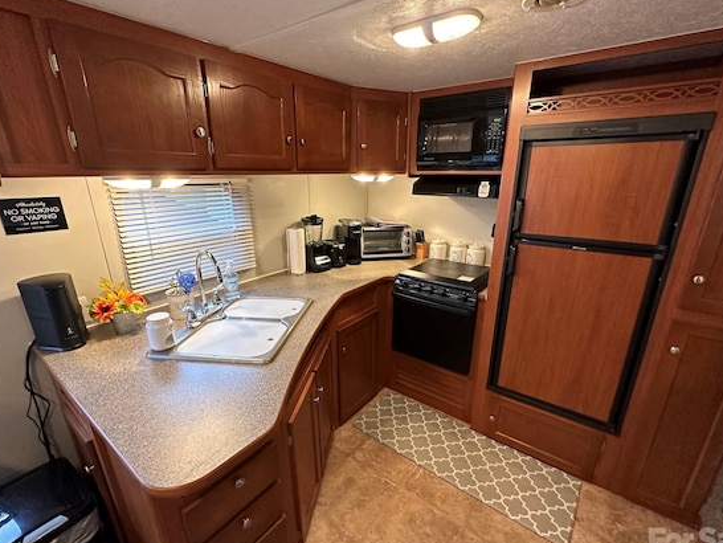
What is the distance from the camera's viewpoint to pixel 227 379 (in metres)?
1.20

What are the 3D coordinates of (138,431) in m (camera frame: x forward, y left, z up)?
(0.96, 0.65, -0.47)

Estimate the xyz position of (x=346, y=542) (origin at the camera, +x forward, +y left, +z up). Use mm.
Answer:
(1539, 73, -1296)

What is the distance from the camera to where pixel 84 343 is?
4.71 ft

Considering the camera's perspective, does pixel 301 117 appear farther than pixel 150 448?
Yes

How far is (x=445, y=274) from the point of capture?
2289mm

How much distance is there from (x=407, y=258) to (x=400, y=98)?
117 centimetres

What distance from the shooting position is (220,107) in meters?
1.54

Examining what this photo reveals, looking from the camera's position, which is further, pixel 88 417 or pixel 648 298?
pixel 648 298

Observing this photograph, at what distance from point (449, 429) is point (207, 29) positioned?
252cm

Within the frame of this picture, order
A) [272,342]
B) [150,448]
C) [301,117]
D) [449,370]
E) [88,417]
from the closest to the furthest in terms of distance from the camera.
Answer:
[150,448] → [88,417] → [272,342] → [301,117] → [449,370]

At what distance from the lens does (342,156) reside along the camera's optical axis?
7.13 feet

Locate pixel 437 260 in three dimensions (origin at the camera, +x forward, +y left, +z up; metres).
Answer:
(2.65, -0.60, 0.08)

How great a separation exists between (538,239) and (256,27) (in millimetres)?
1575

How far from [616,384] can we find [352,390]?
1513 mm

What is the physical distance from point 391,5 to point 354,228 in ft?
5.20

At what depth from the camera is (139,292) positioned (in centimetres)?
173

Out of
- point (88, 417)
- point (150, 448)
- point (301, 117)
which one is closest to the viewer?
point (150, 448)

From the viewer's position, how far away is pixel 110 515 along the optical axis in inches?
54.2

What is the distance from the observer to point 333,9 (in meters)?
1.18

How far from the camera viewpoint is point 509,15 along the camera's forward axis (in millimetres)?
1197

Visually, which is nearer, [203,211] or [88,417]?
[88,417]

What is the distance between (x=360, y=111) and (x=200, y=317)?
5.13 ft
